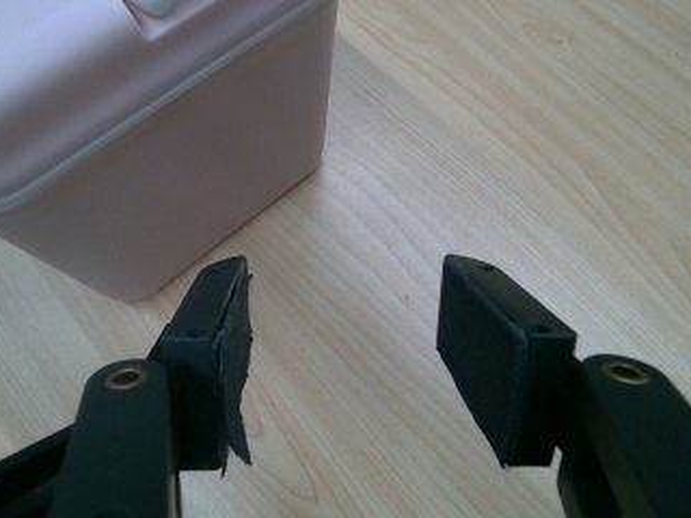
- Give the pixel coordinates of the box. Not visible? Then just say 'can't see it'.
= (98,139)
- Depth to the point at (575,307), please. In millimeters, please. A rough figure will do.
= 260
